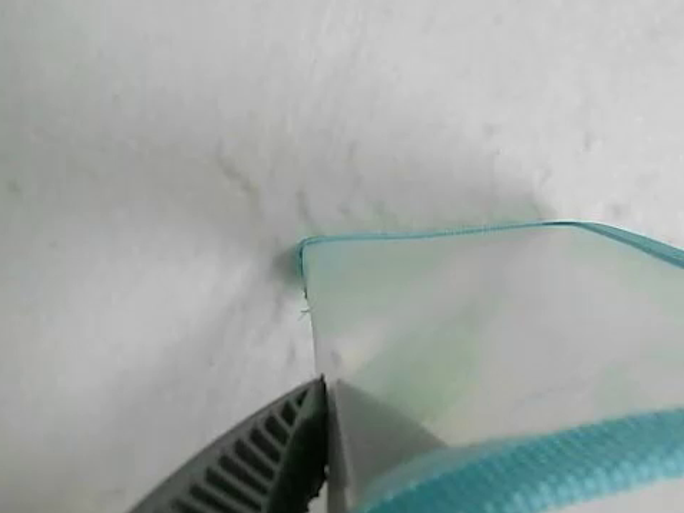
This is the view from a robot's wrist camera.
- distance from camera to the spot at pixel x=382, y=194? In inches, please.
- 11.0 inches.
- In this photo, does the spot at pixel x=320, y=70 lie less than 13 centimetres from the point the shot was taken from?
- Nope.
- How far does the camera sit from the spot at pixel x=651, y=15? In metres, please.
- 0.285 metres.
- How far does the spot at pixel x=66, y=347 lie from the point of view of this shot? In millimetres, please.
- 276 millimetres.
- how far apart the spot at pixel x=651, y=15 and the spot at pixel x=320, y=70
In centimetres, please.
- 14.8 centimetres.
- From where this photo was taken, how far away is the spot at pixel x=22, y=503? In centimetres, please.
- 27.0 centimetres.
